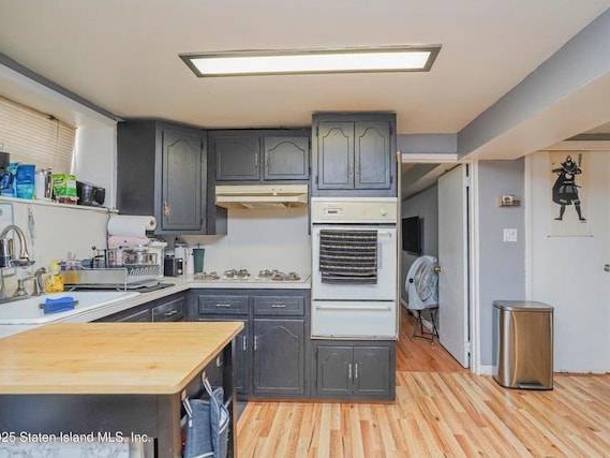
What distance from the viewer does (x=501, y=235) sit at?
123 inches

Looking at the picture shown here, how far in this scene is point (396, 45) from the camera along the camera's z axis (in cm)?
171

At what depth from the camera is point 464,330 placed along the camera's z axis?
325 cm

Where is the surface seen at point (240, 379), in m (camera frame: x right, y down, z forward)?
(-0.49, 1.15, 2.70)

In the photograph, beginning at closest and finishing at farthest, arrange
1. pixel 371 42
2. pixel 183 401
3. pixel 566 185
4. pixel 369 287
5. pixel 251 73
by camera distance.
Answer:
pixel 183 401 < pixel 371 42 < pixel 251 73 < pixel 369 287 < pixel 566 185

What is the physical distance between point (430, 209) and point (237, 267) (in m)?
2.91

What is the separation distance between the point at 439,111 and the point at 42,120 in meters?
2.83

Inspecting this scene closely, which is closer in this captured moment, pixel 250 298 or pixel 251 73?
pixel 251 73

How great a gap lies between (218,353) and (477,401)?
234cm

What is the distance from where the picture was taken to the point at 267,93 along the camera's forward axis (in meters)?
2.32

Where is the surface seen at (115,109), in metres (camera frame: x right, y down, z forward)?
(-1.42, -0.89, 2.69)

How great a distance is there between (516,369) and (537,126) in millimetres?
1961

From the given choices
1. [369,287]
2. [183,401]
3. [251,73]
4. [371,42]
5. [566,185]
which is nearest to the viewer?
[183,401]

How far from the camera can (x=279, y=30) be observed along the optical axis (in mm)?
1620

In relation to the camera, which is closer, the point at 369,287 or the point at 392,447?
the point at 392,447

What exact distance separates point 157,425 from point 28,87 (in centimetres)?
211

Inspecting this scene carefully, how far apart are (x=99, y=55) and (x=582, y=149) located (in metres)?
3.77

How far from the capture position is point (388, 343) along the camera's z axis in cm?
258

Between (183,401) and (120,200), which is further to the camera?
(120,200)

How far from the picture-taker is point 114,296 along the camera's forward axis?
2.12 m

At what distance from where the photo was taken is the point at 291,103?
2.49 meters

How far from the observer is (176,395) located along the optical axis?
94 centimetres

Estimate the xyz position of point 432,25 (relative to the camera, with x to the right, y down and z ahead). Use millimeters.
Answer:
(572, -910, 1543)
